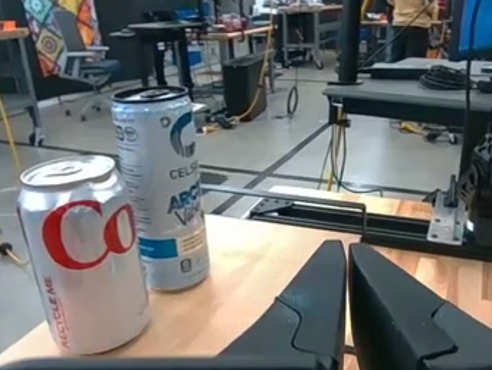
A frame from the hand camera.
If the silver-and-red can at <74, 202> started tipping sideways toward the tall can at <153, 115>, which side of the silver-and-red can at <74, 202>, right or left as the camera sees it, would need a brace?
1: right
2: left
1
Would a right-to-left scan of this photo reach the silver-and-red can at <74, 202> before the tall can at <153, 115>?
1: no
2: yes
1
